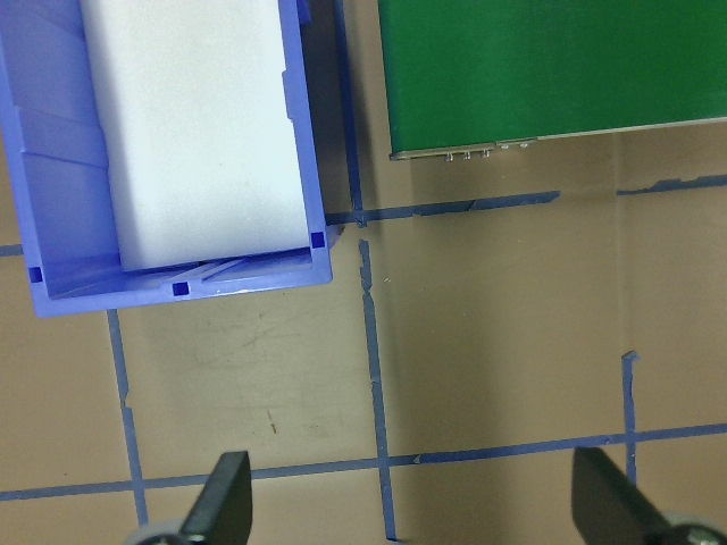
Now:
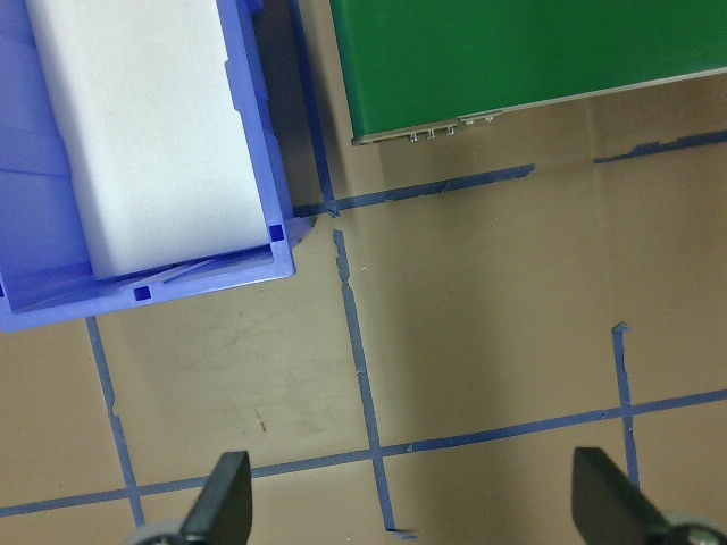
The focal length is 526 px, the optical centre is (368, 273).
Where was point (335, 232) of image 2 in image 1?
[361, 242]
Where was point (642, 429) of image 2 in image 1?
[644, 456]
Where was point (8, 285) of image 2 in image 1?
[46, 271]
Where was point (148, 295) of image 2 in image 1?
[186, 291]
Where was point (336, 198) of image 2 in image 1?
[365, 208]
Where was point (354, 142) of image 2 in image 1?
[392, 157]
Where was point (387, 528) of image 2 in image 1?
[388, 537]
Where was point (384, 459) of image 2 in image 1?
[390, 469]
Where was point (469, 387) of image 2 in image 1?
[480, 403]
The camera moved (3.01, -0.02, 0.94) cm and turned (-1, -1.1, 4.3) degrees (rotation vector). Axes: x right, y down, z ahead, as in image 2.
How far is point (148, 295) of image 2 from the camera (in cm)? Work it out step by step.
In image 1: (186, 291)
Lens distortion: small
Corrected for the turn = (186, 291) rotated by (1, 1.1, -4.3) degrees = (199, 295)
Parallax in x = 199 − 148 = 51 px
Pixels from centre = 199 − 368 = -169 px
Depth = (focal length × move right − pixels from centre × move ahead) ÷ parallax = (526 × 3.01 − (-169) × 0.94) ÷ 51 = (1583.26 − (-158.86)) ÷ 51 = 1742.12 ÷ 51 = 34.2 cm
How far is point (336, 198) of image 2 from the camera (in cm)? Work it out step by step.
In image 1: (365, 208)
Lens distortion: small
Corrected for the turn = (365, 208) rotated by (1, 1.1, -4.3) degrees = (370, 199)
Parallax in x = 370 − 336 = 34 px
Pixels from centre = 370 − 368 = 2 px
Depth = (focal length × move right − pixels from centre × move ahead) ÷ parallax = (526 × 3.01 − 2 × 0.94) ÷ 34 = (1583.26 − 1.88) ÷ 34 = 1581.38 ÷ 34 = 46.5 cm
